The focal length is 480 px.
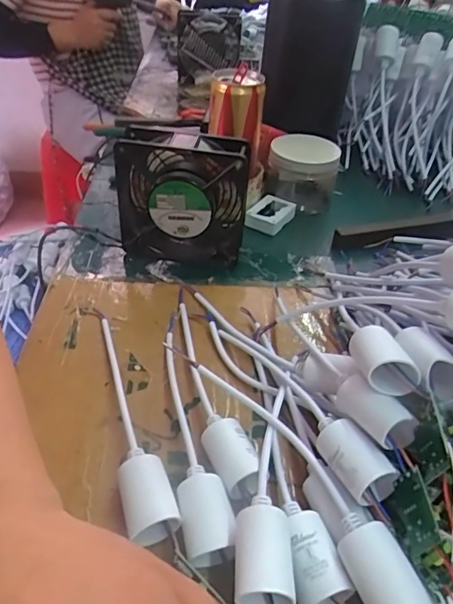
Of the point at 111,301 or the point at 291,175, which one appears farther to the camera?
the point at 291,175

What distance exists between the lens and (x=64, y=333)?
15.78 inches

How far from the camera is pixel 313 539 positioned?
252 mm

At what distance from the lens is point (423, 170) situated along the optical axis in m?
0.601

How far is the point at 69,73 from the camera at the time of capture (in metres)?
1.223

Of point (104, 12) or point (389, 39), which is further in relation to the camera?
point (104, 12)

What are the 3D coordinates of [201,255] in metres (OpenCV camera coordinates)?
(-0.026, -0.047, 0.484)

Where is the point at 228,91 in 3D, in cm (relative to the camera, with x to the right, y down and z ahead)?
(0.2, -21.2, 47.8)

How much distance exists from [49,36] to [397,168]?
950 mm

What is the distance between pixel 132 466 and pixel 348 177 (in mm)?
502

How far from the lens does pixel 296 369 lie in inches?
13.63

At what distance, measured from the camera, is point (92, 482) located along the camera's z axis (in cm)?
29.9

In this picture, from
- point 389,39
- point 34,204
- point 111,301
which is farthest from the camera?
point 34,204

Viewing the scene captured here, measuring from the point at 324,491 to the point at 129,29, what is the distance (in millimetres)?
1275

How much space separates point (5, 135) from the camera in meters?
2.029

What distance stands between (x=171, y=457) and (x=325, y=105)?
26.30 inches

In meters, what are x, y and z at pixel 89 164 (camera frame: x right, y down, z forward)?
(-0.235, -0.235, 0.812)

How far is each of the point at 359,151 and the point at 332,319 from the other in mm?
335

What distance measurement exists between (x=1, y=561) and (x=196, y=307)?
271mm

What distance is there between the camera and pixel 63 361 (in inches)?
14.70

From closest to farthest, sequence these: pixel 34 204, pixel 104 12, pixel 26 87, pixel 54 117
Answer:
1. pixel 104 12
2. pixel 54 117
3. pixel 26 87
4. pixel 34 204

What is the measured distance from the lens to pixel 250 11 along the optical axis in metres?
1.306

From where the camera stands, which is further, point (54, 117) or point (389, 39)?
point (54, 117)
